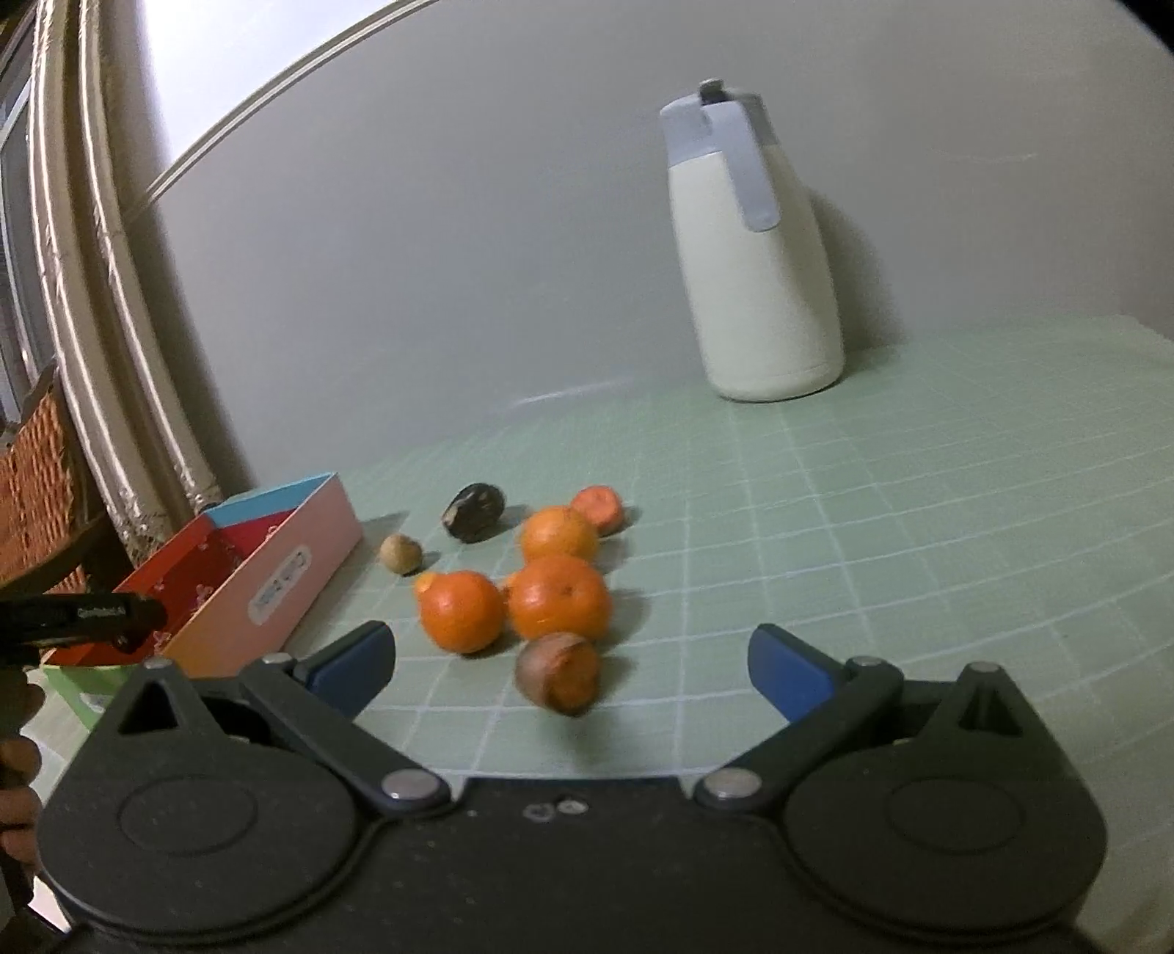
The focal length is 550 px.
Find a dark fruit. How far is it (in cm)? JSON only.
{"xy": [474, 511], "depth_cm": 34.8}
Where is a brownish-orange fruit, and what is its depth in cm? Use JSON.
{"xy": [562, 672], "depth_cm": 18.9}
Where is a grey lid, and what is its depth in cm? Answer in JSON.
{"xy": [689, 132], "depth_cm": 35.7}
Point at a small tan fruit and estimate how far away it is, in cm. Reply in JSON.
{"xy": [400, 552], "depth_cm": 33.4}
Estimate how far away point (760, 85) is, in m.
0.408
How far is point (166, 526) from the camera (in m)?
0.702
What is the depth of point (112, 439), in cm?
62.2
